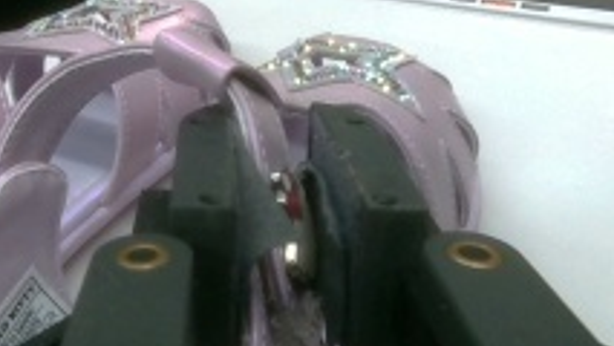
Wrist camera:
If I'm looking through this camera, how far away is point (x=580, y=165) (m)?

0.192 metres.

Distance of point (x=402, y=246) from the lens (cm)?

7.8 centimetres.

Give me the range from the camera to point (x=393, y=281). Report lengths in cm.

7.9 centimetres.

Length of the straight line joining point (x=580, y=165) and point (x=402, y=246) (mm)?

132 millimetres.

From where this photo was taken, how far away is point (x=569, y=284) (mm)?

164 millimetres.

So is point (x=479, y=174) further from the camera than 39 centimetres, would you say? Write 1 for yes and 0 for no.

0

